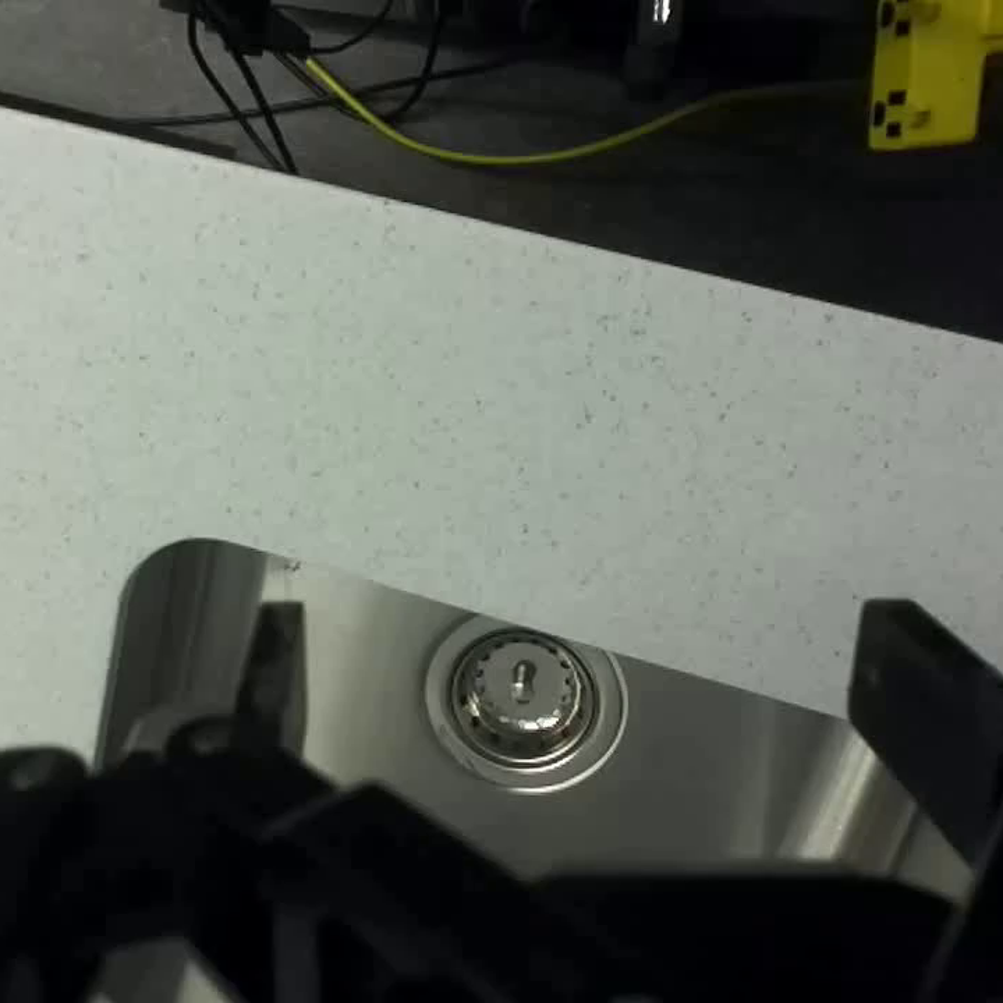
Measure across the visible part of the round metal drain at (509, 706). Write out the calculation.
Actual span ≈ 11.6 cm
Opposite edges: (427, 683), (617, 736)
Span in the image = √((617 - 427)² + (736 - 683)²) = 197 px
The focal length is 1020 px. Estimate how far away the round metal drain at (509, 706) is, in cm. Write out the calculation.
Depth = focal length · actual span / span in the image = 1020 · 11.6 / 197 = 60.1 cm
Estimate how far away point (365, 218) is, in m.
0.39
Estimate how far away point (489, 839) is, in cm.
62.7
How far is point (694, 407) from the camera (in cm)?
38.7
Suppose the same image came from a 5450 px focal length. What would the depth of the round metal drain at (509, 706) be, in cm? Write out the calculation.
Depth = focal length · actual span / span in the image = 5450 · 11.6 / 197 = 320.9 cm
